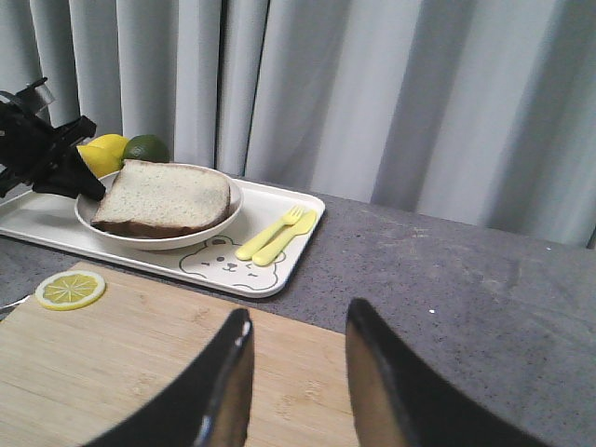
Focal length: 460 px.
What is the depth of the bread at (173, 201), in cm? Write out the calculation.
Physical size ~ 14.2 cm
Endpoints: (105, 195), (228, 206)
Apparent size = sqrt((228 - 105)**2 + (206 - 195)**2) = 123 px
Distance = focal length * physical size / apparent size = 460 * 14.2 / 123 = 53.1 cm
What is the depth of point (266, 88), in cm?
70.3
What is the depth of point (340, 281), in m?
0.528
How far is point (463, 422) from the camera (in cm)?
6.4
